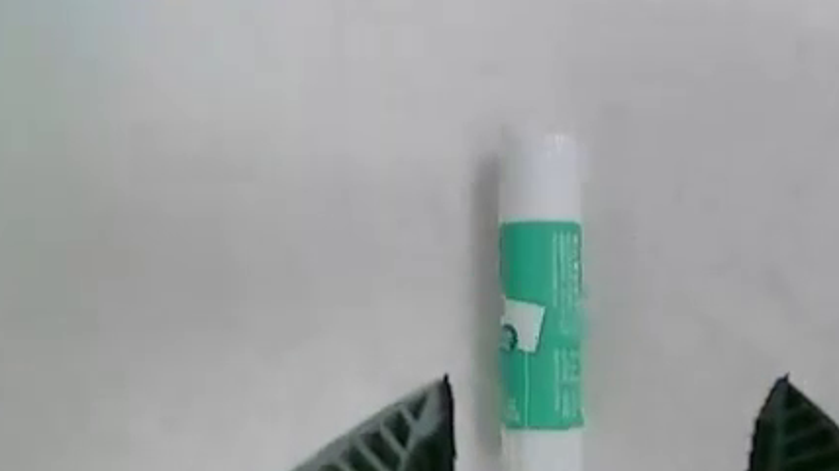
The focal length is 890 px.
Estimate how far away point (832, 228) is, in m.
0.221
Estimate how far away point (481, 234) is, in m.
0.225
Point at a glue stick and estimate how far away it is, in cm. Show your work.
Location: (543, 303)
Opposite edges: (502, 309), (580, 308)
Apparent span = sqrt((580 - 502)^2 + (309 - 308)^2) = 78 px
Actual span ≈ 1.9 cm
Distance from the camera = focal length * actual span / apparent span = 890 * 1.9 / 78 = 21.7 cm
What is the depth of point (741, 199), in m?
0.222
